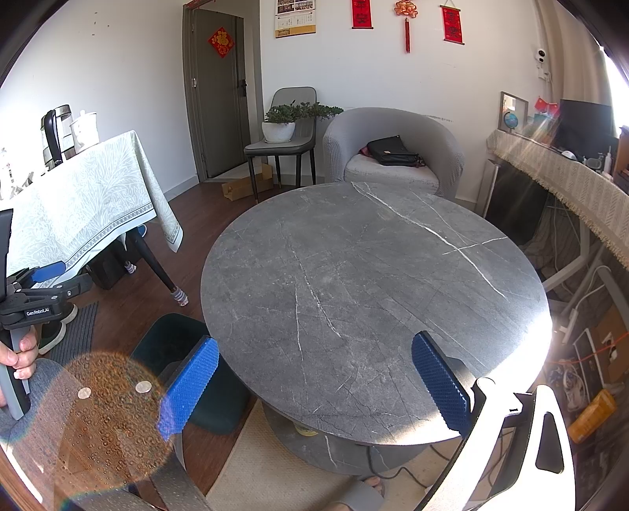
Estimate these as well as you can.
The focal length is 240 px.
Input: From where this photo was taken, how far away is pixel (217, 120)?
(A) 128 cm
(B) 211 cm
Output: (B)
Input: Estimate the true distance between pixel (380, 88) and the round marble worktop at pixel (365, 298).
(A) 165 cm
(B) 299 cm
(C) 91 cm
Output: (A)
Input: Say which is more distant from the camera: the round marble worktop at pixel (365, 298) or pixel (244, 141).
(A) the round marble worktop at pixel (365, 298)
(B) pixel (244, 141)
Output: (B)
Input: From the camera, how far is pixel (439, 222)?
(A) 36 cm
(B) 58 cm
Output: (A)
